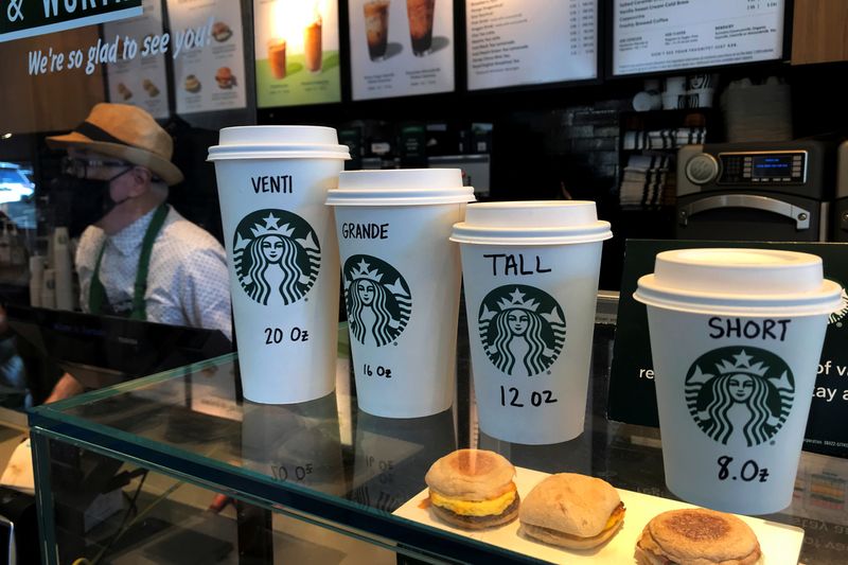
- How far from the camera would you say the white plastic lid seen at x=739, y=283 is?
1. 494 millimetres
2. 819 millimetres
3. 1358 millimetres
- 1
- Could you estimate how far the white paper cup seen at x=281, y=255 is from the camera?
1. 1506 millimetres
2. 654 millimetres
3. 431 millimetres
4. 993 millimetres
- 2
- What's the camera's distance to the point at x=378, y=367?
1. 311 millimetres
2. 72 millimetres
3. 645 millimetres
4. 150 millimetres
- 3
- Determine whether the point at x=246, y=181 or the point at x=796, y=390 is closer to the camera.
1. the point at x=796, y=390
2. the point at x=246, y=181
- 1
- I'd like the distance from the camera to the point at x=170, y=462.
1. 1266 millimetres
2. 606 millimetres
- 2
